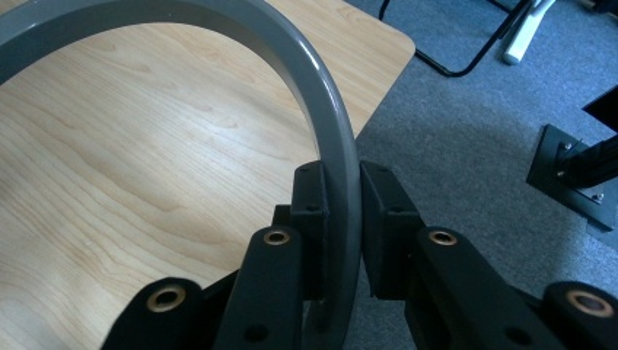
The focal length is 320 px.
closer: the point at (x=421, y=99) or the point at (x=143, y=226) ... The point at (x=143, y=226)
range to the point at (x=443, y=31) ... 137.1 cm
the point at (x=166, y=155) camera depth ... 30.2 cm
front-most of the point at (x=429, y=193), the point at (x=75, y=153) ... The point at (x=75, y=153)
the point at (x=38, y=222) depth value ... 26.1 cm
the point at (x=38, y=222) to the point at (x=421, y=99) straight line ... 117.6 cm
